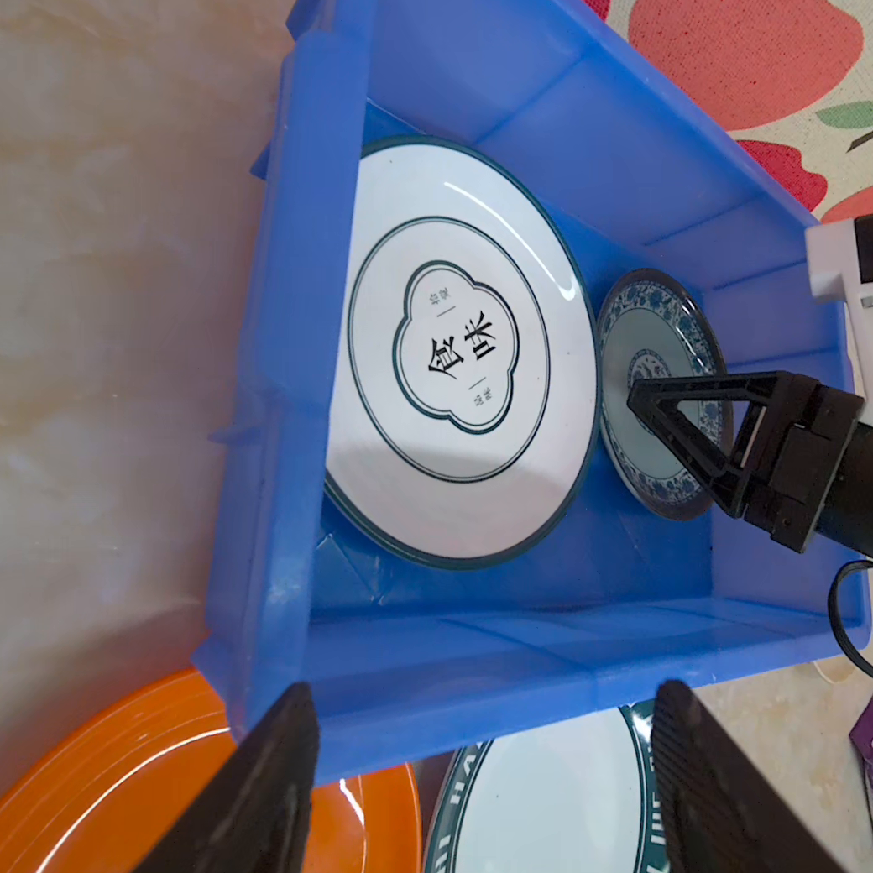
Query: Work out how much the end effector should move sideways and vertically to point at the orange plate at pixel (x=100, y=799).
Result: left by 0.110 m, then down by 0.084 m
Query: what sideways move puts the gripper in line with the blue plastic bin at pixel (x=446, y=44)?
Result: left by 0.014 m
Query: Looking at the wrist feed, should the fingers be moved up or down to point at the blue plastic bin?
Result: up
Query: I'd like the distance from the camera to the orange plate.
Result: 0.161 m
Query: Question for the scene: gripper goes 0.45 m ahead in its facing direction — is the blue plastic bin still beyond it? Write 1 for yes and 0 for no.
Result: 0
